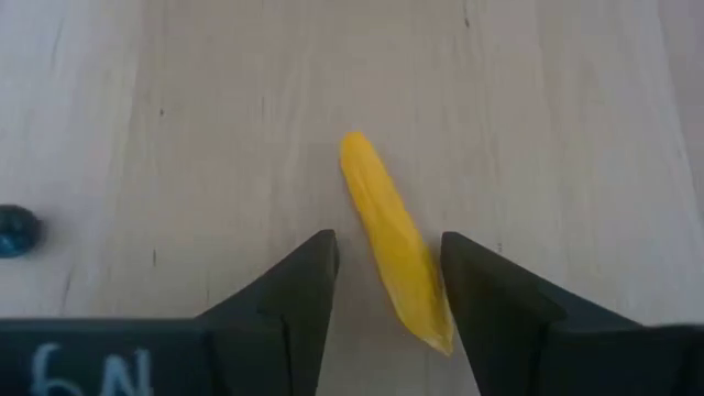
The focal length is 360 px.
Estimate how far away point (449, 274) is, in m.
0.098
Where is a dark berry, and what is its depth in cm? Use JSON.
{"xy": [17, 232], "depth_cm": 9.5}
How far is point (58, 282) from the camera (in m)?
0.096
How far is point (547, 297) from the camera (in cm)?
6.8
